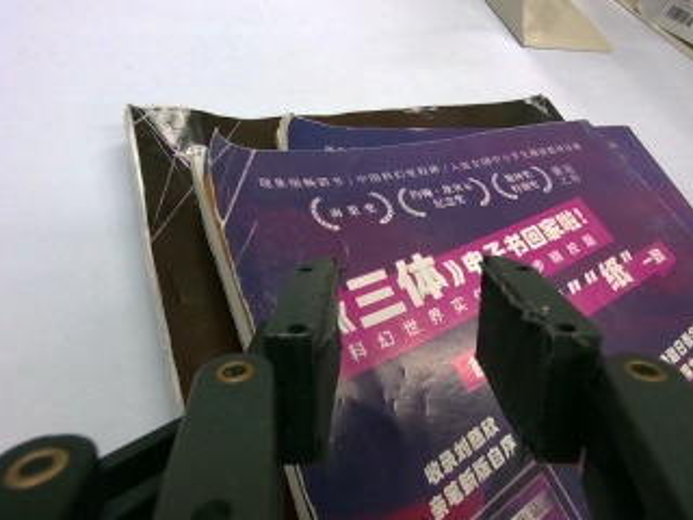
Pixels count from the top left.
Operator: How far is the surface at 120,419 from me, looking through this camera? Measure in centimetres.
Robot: I'd say 12.7 centimetres.
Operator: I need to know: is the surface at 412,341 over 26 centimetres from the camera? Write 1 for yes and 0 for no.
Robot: 0
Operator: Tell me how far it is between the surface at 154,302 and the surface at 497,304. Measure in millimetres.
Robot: Looks like 101 millimetres.
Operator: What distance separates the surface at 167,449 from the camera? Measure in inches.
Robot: Its depth is about 2.7 inches.
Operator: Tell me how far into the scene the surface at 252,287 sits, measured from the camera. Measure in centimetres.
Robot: Close to 12.9 centimetres.
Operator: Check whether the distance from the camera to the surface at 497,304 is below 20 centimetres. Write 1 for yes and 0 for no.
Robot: 1
